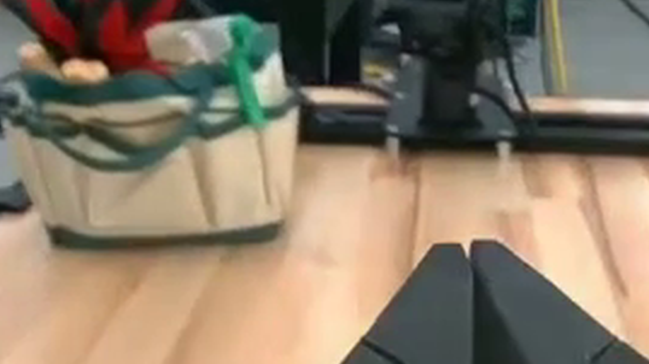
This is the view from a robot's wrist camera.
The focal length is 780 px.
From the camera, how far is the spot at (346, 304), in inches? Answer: 20.2 in.
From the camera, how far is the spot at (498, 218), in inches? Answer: 24.7 in.
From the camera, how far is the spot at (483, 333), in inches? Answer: 3.2 in.
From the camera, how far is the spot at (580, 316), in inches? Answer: 3.1 in.
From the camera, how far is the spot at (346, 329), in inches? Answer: 19.3 in.
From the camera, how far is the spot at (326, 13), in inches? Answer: 49.6 in.
